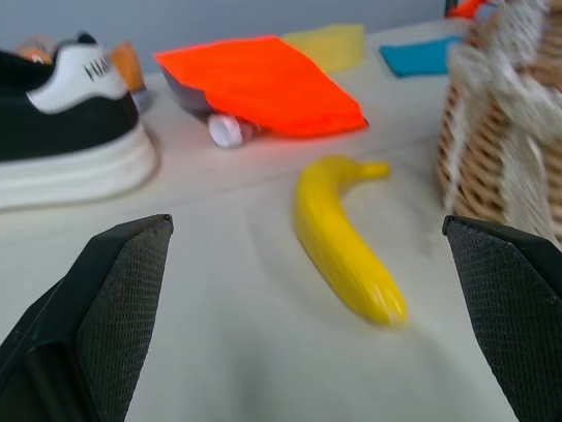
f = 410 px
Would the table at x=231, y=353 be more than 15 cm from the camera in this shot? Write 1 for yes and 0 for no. 1
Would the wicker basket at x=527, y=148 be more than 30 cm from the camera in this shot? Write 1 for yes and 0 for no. 0
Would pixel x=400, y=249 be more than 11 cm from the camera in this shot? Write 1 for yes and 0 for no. 1
